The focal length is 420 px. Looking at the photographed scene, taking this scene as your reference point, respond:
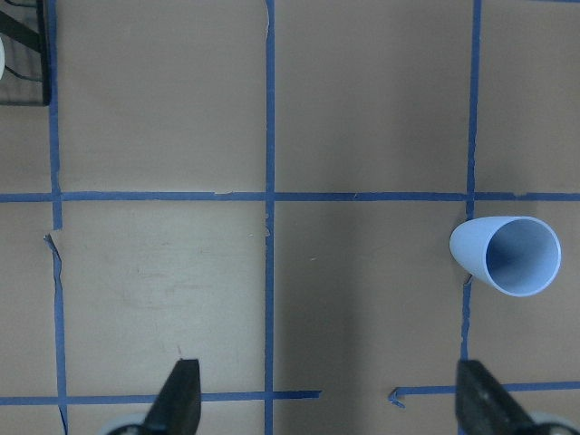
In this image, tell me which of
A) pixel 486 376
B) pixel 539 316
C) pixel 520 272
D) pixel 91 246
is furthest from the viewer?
pixel 539 316

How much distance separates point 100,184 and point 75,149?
46mm

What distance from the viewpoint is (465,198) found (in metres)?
0.504

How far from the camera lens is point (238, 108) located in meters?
0.480

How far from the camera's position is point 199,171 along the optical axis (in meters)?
0.481

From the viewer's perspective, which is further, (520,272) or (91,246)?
(91,246)

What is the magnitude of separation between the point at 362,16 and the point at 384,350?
394 millimetres

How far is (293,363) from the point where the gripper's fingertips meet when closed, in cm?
36.2

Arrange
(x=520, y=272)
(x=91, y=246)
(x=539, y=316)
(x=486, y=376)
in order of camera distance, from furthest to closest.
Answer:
(x=539, y=316)
(x=91, y=246)
(x=520, y=272)
(x=486, y=376)

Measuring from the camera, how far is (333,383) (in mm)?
508

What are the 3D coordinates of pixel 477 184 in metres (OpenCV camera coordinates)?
(0.222, -0.042, 0.504)

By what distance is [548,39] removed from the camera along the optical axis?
0.499 meters

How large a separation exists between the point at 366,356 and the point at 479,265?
18.0cm

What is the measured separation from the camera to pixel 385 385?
20.17 inches

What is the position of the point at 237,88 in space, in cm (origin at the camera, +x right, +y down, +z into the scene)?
(-6.2, -14.9, 47.8)

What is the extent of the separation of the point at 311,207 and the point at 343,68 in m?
0.164

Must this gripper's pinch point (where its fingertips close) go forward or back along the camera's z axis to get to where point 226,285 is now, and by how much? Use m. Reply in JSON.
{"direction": "forward", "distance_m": 0.332}

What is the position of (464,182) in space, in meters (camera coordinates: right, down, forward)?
(0.206, -0.044, 0.503)

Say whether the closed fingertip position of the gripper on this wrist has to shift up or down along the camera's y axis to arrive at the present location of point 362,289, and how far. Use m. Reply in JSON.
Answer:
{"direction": "down", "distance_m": 0.027}

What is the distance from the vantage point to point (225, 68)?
18.74 inches

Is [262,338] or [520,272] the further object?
[262,338]

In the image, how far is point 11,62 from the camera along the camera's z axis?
45.2 cm

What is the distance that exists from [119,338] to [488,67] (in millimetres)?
537

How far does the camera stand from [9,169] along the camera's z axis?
1.532 feet

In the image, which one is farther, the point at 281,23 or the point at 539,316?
the point at 539,316

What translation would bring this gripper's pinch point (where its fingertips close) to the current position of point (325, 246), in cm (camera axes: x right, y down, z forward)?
(2.7, -2.5, 33.7)

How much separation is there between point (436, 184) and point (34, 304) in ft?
1.595
